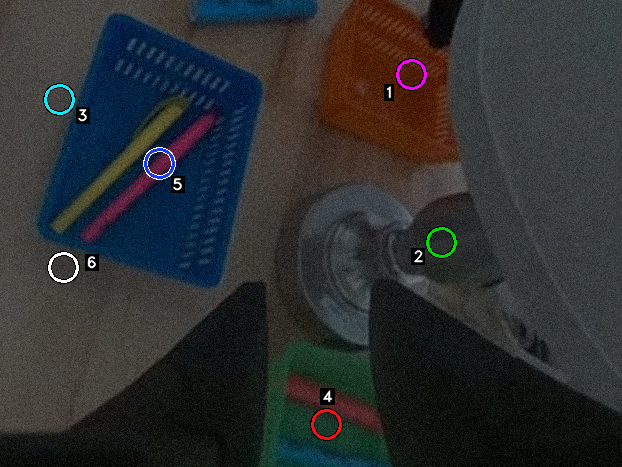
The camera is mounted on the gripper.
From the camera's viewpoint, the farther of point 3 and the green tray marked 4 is the green tray marked 4.
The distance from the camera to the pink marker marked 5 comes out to 16 in.
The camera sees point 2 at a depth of 15 in.
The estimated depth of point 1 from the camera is 23 in.
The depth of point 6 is 15 in.
